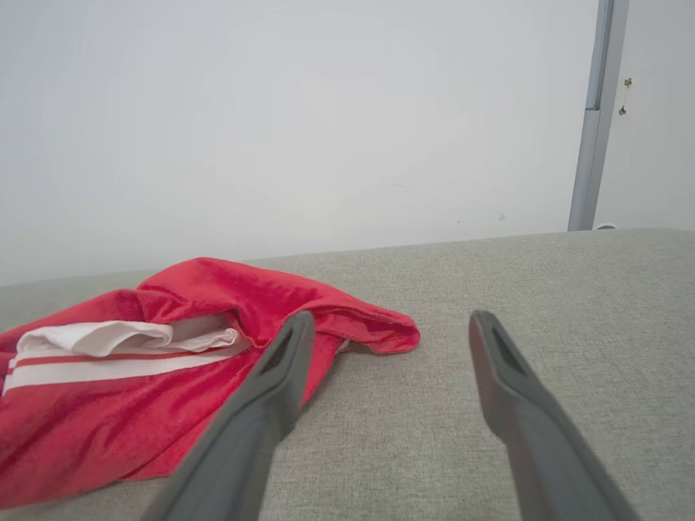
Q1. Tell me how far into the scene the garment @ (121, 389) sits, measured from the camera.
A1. about 202 mm

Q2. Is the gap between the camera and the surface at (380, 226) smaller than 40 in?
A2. yes

